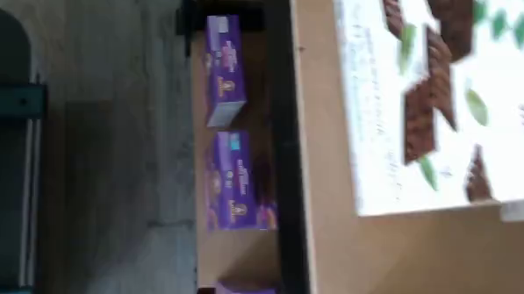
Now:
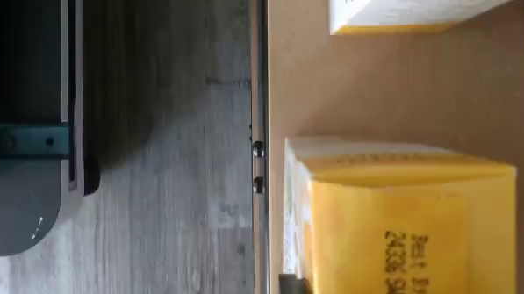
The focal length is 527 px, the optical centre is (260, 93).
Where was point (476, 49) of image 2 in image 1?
[467, 223]
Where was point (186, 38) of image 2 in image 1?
[129, 181]
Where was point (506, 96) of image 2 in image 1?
[493, 260]
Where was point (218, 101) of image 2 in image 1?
[162, 245]
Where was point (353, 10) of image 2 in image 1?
[399, 208]
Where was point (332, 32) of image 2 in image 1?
[361, 214]
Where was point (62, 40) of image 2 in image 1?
[25, 199]
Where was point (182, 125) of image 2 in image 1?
[123, 274]
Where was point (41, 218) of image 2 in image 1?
out of view
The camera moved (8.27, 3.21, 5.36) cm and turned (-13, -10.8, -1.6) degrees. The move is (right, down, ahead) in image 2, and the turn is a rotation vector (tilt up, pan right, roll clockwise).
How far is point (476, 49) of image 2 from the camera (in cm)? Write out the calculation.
Same point in image 1: (467, 223)
Lens distortion: small
With the camera's turn undone = (467, 223) rotated by (13, 10.8, 1.6) degrees = (581, 115)
Parallax in x = 581 − 476 = 105 px
Pixels from centre = 581 − 260 = 321 px
Depth = (focal length × move right − pixels from centre × move ahead) / parallax = (527 × 8.27 − 321 × 5.36) / 105 = (4358.29 − 1720.56) / 105 = 2637.73 / 105 = 25.1 cm
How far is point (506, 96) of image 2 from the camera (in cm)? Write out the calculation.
Same point in image 1: (493, 260)
Lens distortion: small
With the camera's turn undone = (493, 260) rotated by (13, 10.8, 1.6) degrees = (605, 154)
Parallax in x = 605 − 506 = 99 px
Pixels from centre = 605 − 260 = 345 px
Depth = (focal length × move right − pixels from centre × move ahead) / parallax = (527 × 8.27 − 345 × 5.36) / 99 = (4358.29 − 1849.2) / 99 = 2509.09 / 99 = 25.3 cm
